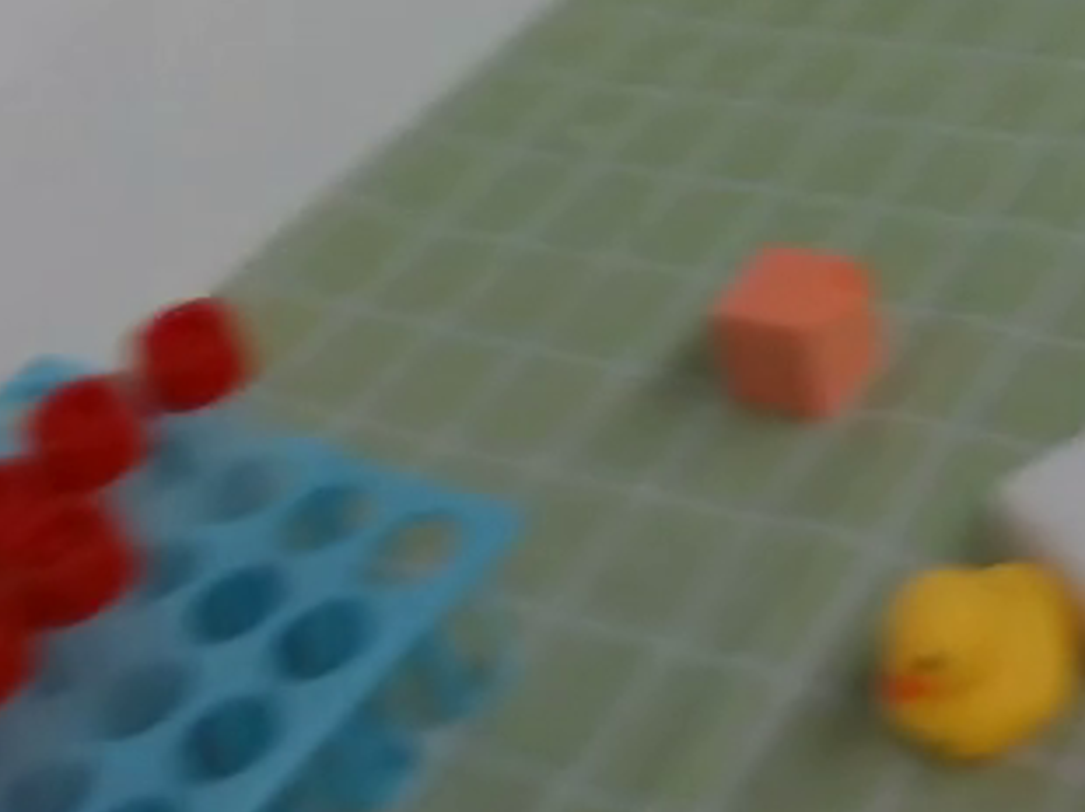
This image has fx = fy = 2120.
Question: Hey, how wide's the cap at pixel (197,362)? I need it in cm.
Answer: roughly 2.9 cm

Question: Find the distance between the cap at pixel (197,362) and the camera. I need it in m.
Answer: roughly 0.545 m

